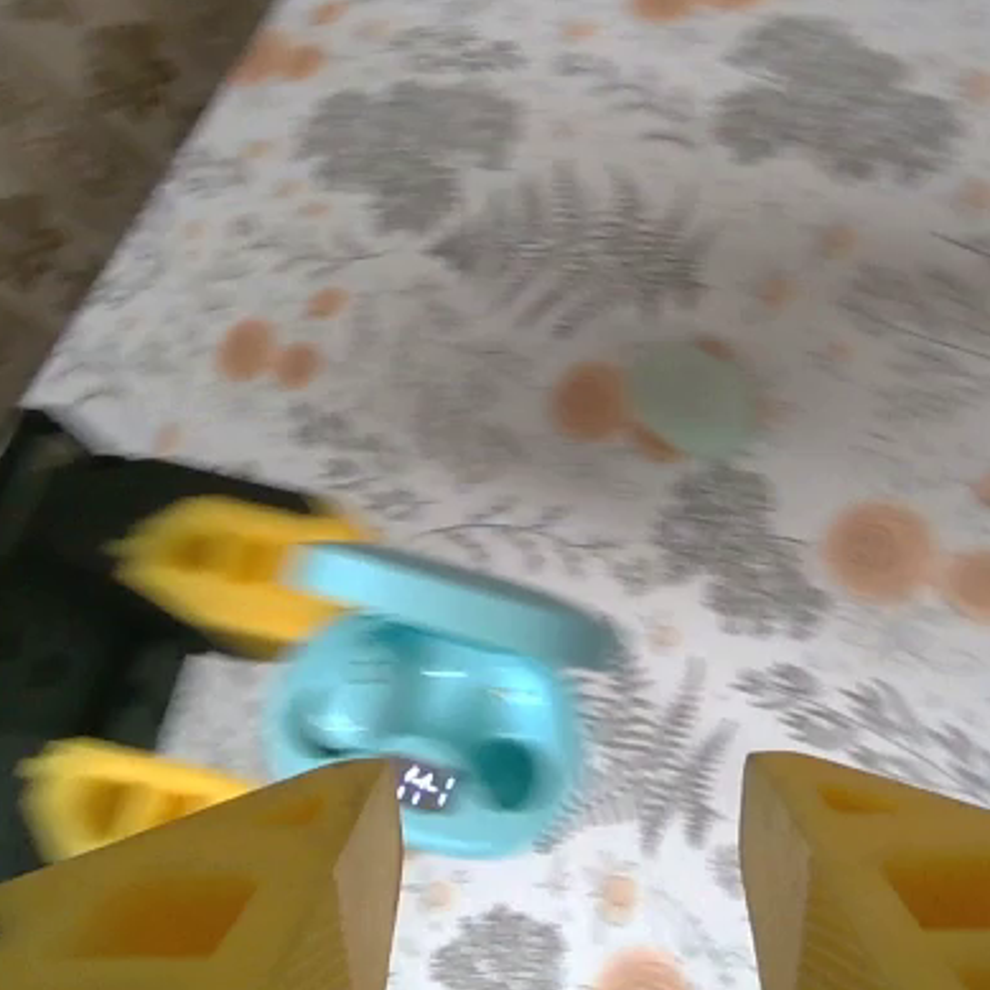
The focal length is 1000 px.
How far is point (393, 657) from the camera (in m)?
0.187
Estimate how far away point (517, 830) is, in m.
0.176
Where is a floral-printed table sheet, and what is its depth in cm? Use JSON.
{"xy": [955, 118], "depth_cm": 44.9}
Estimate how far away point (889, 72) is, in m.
0.471
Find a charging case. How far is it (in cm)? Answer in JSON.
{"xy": [436, 675], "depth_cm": 18.7}
